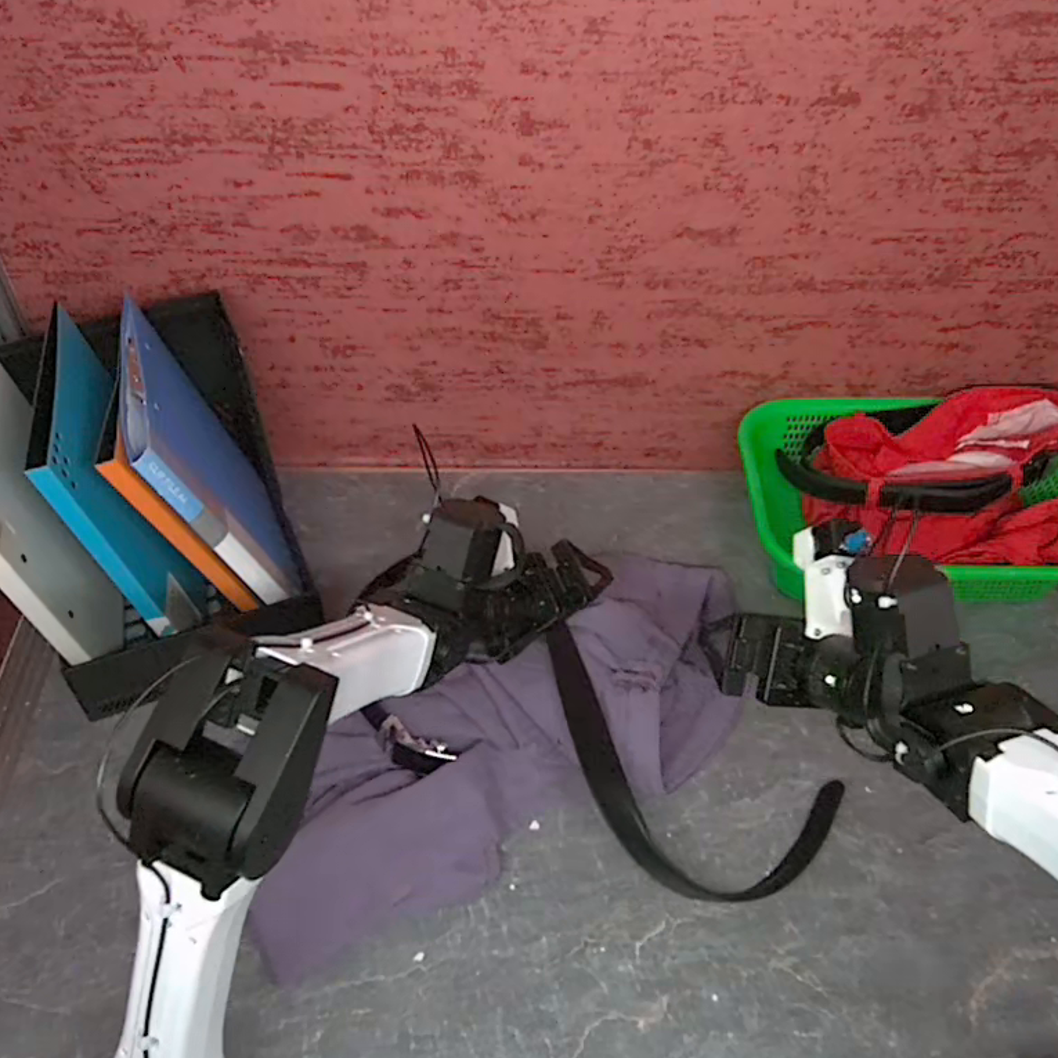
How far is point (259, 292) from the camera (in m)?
1.060
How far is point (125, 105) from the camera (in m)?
0.910
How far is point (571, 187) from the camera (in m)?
0.970
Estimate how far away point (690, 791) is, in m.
0.963
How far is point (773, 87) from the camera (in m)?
0.893
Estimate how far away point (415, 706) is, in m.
0.975
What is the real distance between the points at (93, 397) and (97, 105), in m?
0.269
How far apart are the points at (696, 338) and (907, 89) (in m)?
0.316
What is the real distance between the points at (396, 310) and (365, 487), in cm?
23.3
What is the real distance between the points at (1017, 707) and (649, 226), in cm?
59.9
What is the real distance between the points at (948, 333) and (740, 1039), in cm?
76.3
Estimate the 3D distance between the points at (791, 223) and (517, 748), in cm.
58.8
